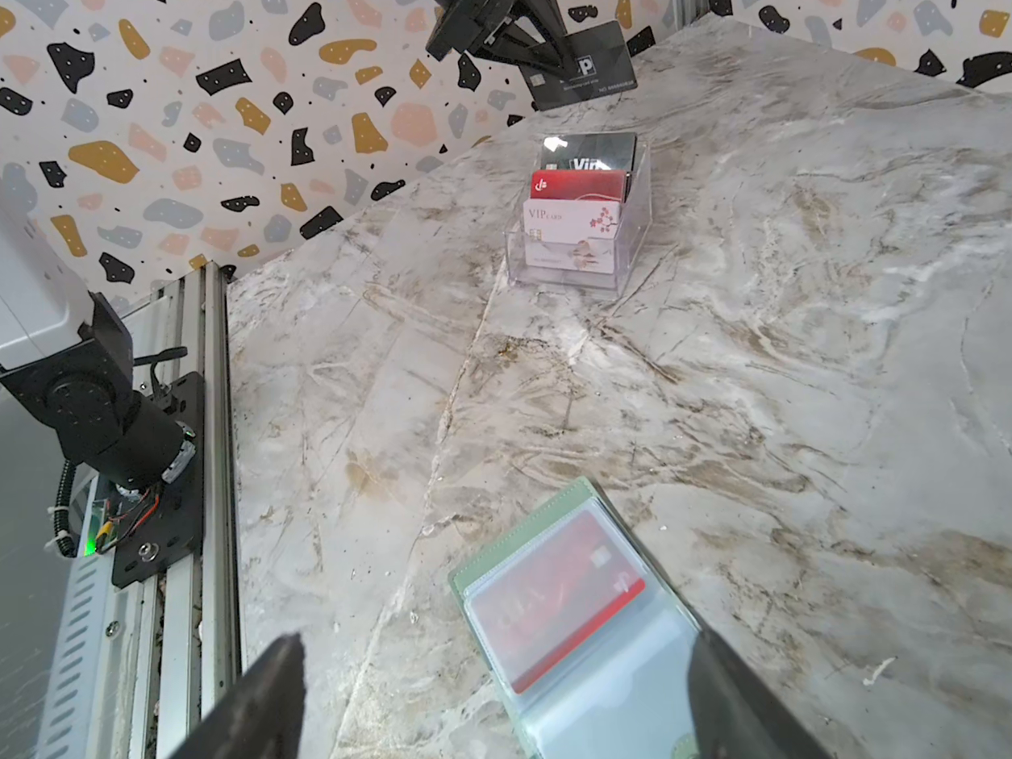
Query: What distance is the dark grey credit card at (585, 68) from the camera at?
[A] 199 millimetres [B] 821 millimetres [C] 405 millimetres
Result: [C]
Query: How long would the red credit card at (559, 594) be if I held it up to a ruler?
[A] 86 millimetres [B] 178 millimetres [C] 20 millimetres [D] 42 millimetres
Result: [A]
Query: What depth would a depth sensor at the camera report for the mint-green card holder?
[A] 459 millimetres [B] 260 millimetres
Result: [B]
